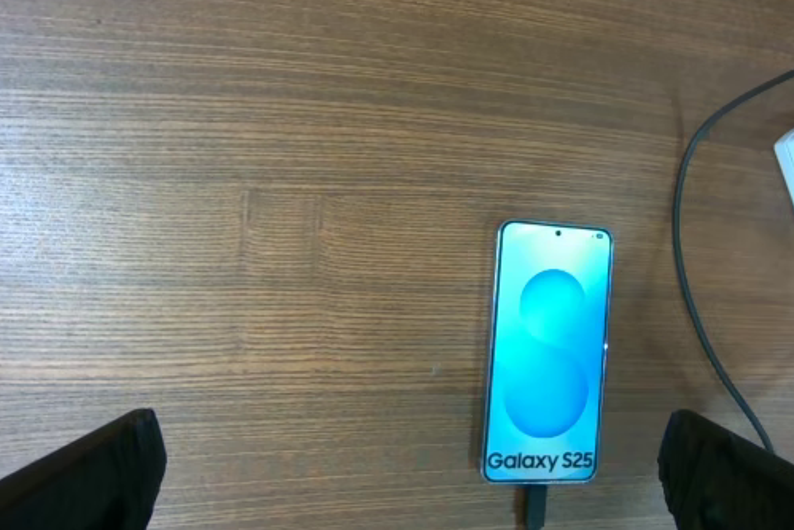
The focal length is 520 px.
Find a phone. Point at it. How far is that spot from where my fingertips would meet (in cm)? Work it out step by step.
Where the fingertips would meet: at (412, 437), depth ≈ 9.5 cm
Phone: at (552, 258), depth ≈ 29.1 cm
Forward = object depth − fingertip depth = 29.1 − 9.5 = 19.6 cm
Right of the fingertips ≈ 7.7 cm
Down from the fingertips ≈ -3.1 cm
Straight-line distance = √(forward² + right² + down²) = √(19.6² + 7.7² + (-3.1)²) = 21.3 cm
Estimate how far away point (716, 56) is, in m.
0.33
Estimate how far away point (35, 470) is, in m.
0.07
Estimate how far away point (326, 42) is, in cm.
27.3
